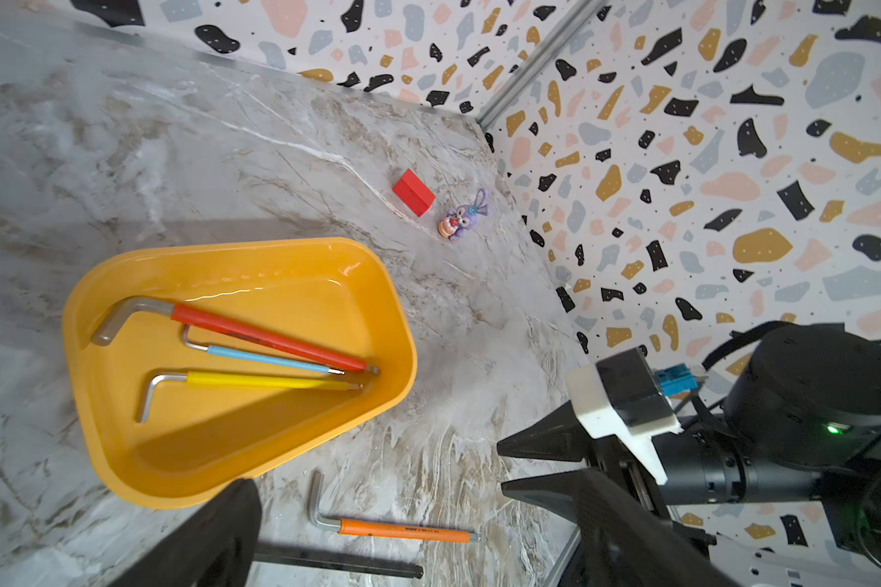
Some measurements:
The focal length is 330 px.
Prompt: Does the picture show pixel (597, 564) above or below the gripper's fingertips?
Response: Pixel (597, 564) appears below the gripper's fingertips in the picture.

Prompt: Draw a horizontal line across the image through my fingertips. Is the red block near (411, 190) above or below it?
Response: The red block near (411, 190) appears above the fingertips in the image.

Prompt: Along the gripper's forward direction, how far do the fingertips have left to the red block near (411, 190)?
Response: Something like 43cm.

